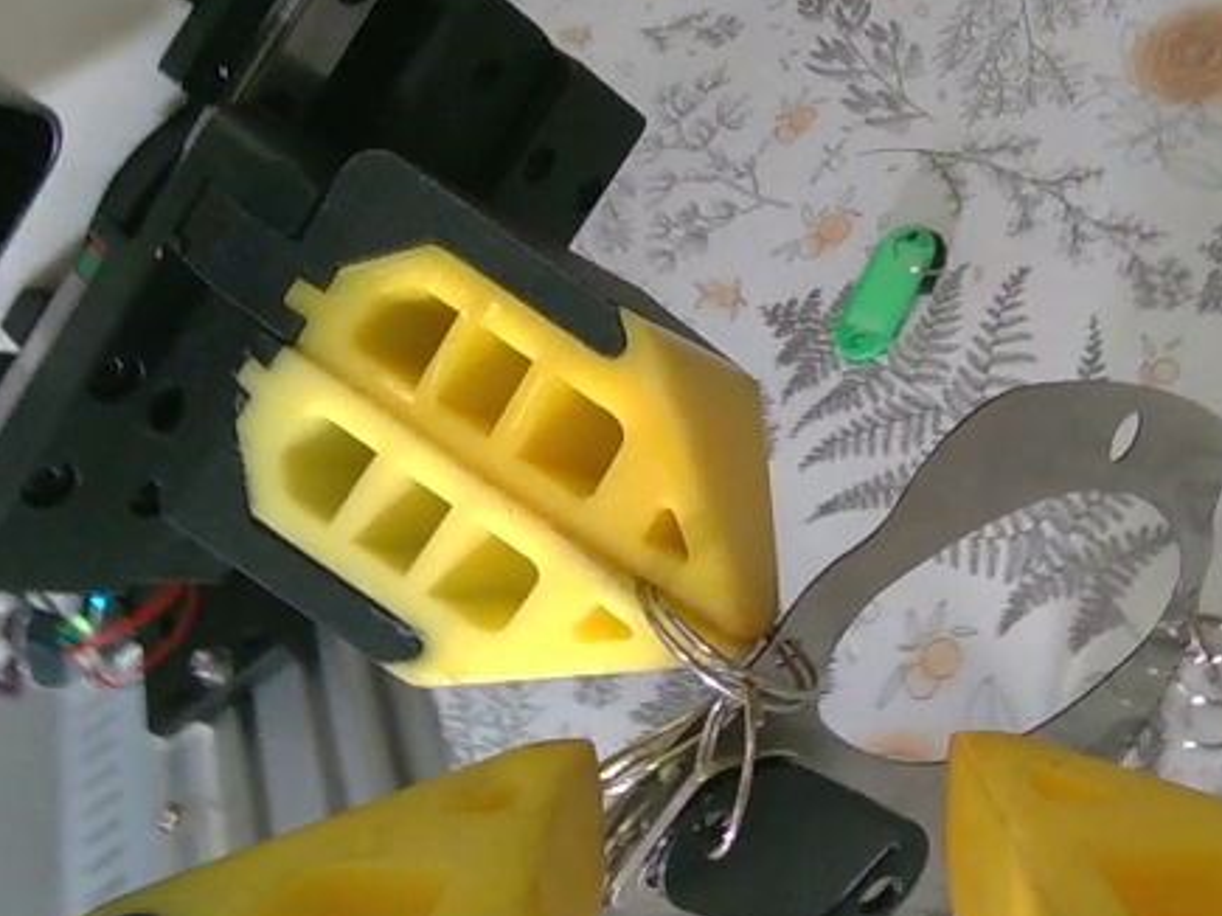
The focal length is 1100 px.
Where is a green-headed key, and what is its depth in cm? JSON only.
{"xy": [889, 293], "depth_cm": 34.7}
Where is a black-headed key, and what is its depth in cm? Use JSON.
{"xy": [813, 858], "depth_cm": 14.9}
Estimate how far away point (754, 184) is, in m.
0.408
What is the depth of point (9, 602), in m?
0.458
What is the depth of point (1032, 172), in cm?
35.5
